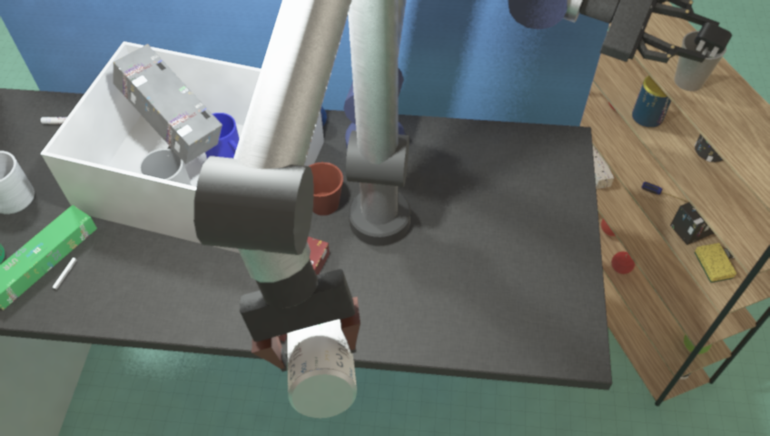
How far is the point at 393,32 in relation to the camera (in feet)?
3.31

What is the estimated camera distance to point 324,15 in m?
0.74

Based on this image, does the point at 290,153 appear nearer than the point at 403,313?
Yes

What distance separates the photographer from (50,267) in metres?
1.35

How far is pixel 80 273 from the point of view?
4.417 ft

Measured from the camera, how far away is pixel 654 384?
2096 millimetres

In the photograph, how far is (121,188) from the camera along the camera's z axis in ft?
4.29

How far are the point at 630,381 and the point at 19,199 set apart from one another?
1.63 meters

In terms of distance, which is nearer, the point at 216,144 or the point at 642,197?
the point at 216,144

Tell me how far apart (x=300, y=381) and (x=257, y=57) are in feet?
3.40

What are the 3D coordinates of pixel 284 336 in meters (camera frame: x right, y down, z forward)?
(-0.168, 0.199, 1.253)

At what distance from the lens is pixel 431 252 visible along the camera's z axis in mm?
1365

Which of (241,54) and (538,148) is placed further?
(241,54)

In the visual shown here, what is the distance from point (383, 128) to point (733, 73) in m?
0.92

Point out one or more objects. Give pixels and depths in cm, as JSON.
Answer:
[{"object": "box", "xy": [166, 104], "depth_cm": 131.9}, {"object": "charger", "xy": [712, 39], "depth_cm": 111.8}]

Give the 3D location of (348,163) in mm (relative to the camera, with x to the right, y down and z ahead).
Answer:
(-60, -89, 1226)

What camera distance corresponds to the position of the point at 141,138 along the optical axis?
1534 millimetres

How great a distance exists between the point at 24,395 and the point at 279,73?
149.1 centimetres
